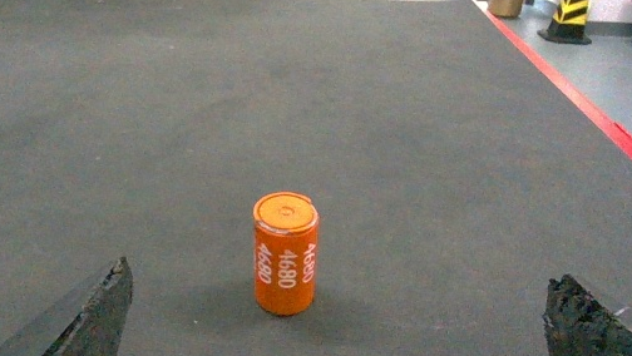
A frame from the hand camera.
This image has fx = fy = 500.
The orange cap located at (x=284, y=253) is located 23.8 centimeters from the end effector's fingertips.
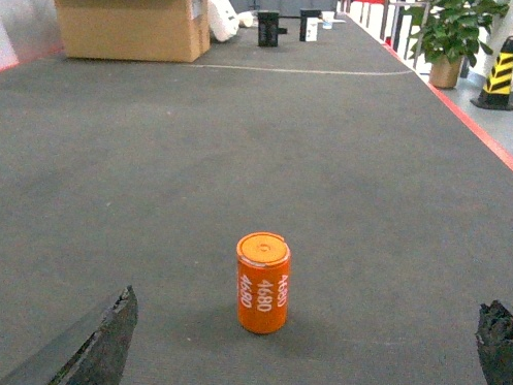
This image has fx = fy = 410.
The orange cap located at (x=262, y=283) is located 23.9 centimeters from the end effector's fingertips.
